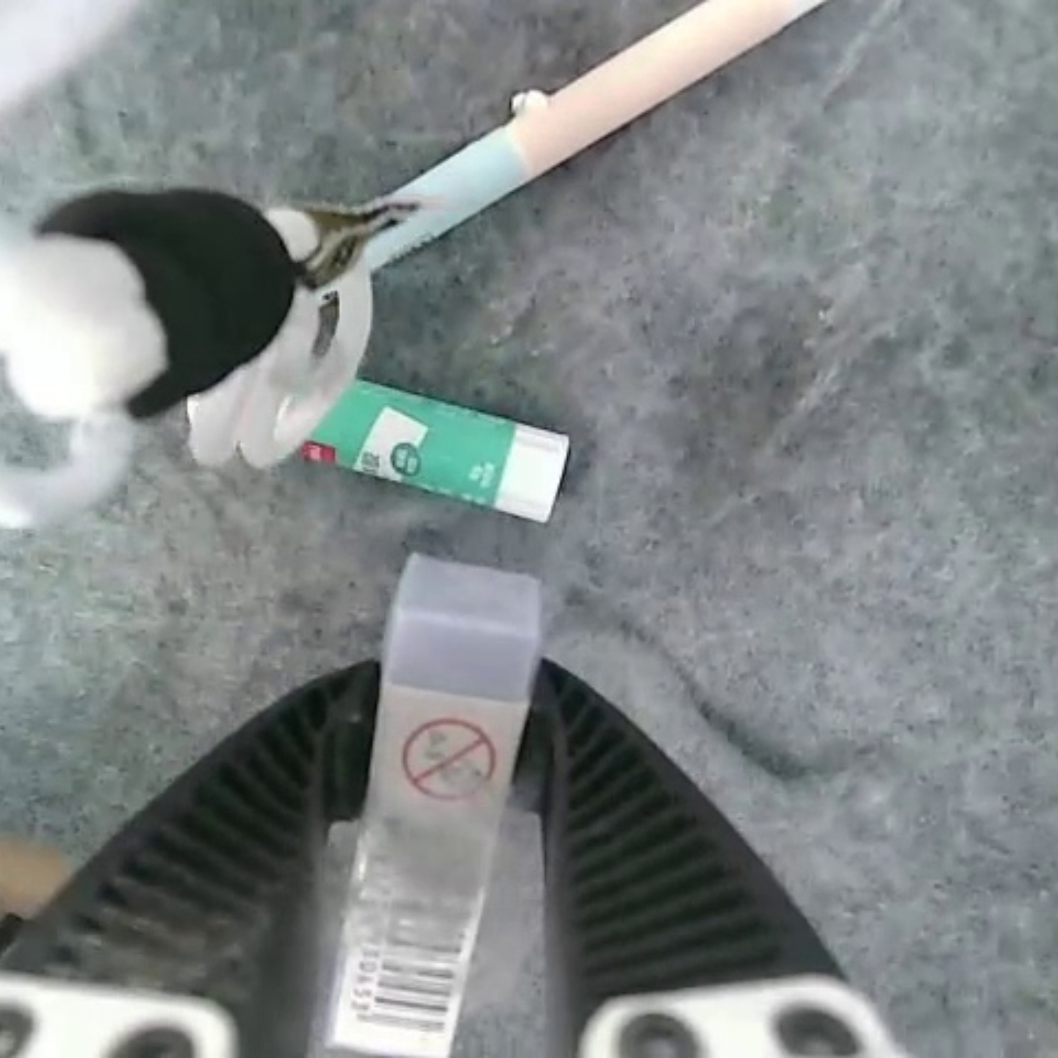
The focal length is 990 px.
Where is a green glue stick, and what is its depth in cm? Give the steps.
Pixel: (430, 448)
Opposite edges: (330, 418), (561, 481)
Apparent size = √((561 - 330)² + (481 - 418)²) = 239 px
True size ≈ 5.2 cm
Distance = focal length · true size / apparent size = 990 · 5.2 / 239 = 21.5 cm
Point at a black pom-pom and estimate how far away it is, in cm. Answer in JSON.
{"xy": [195, 272], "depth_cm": 11.8}
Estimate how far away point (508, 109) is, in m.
0.210
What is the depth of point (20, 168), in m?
0.221
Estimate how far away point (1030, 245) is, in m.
0.210
